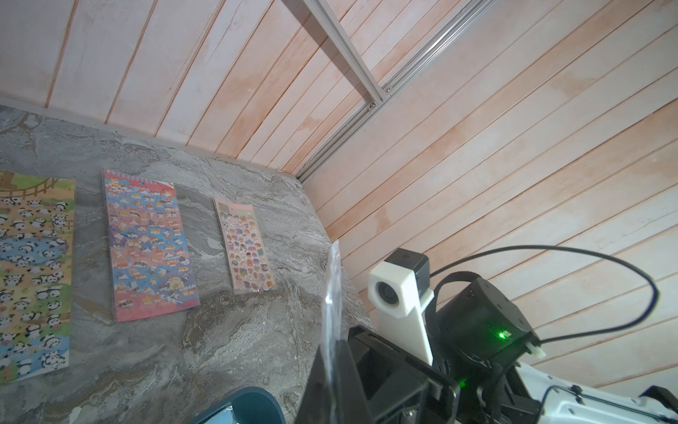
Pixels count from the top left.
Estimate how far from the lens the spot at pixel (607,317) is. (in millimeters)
527 mm
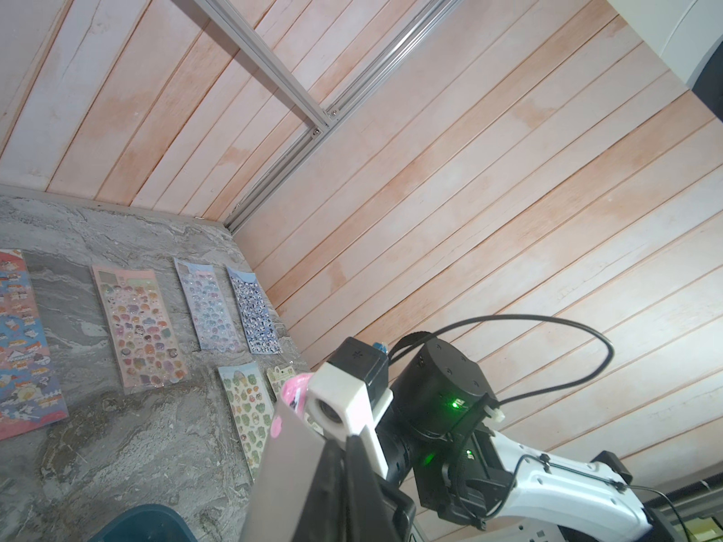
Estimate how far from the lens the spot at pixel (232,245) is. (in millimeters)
780 mm
